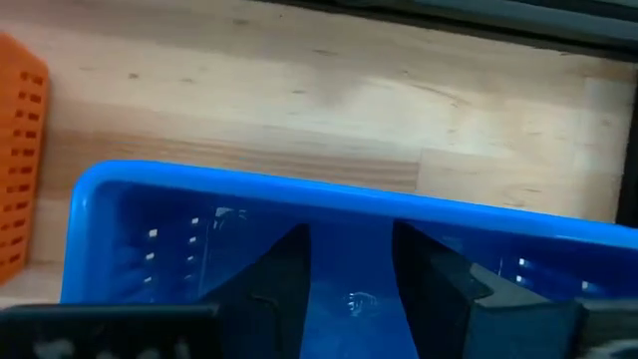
Tell me the sideways offset of the orange basket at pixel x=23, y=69 relative to the end effector. Answer in mm. Return JSON. Positive means right. -> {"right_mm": -122}
how far forward must the claw go to be level with the orange basket
Answer in mm. Return JSON. -> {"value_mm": 30}
Q: Based on the wrist camera image, which vertical direction must the end effector shift to point directly at the orange basket? Return JSON. -> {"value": "up"}
